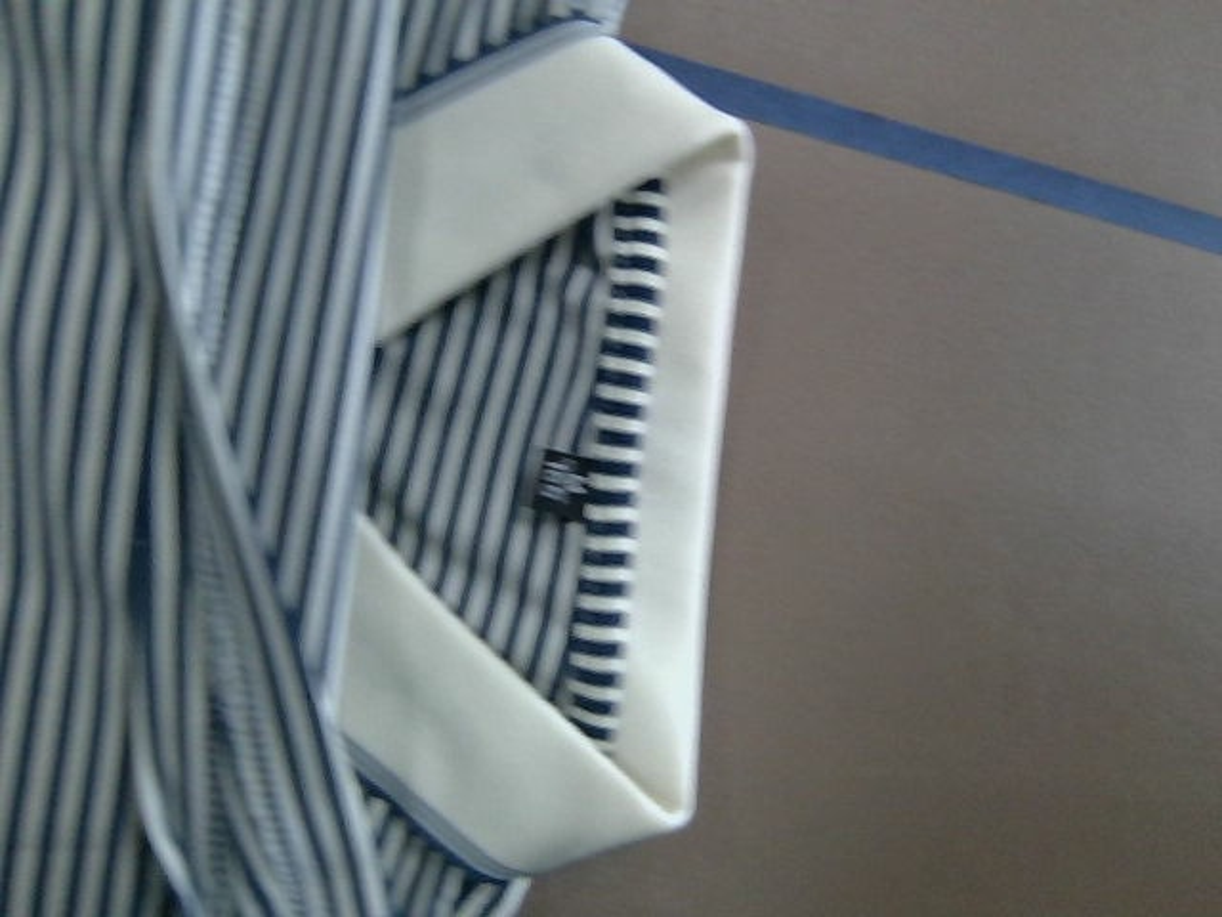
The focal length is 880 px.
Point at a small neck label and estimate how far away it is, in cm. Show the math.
Location: (562, 486)
Edges: (555, 514), (569, 452)
Size in pixels = √((569 - 555)² + (514 - 452)²) = 64 px
Real size ≈ 1.4 cm
Distance = focal length · real size / size in pixels = 880 · 1.4 / 64 = 19.2 cm
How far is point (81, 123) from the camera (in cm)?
17.1
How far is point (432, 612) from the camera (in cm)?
19.1
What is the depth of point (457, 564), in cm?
19.3
